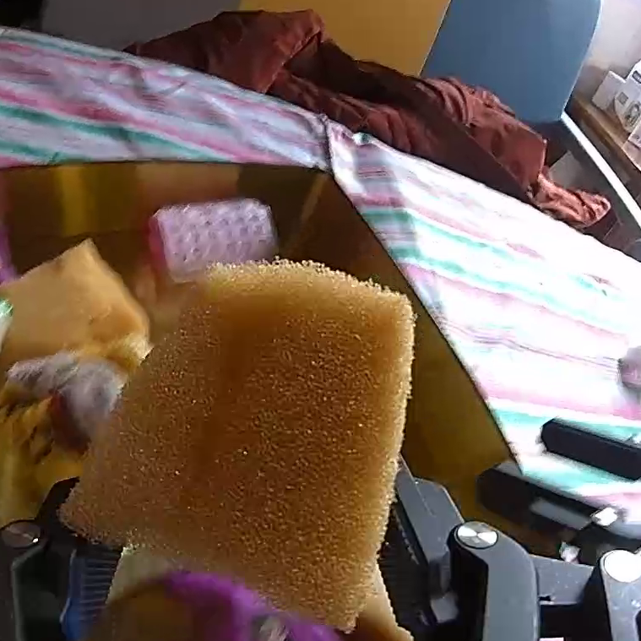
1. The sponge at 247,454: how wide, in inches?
1.7 inches
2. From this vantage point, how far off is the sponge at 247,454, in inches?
2.9 inches
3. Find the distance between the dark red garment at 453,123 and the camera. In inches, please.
22.8 inches
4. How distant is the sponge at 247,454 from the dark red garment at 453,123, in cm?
61.4 centimeters
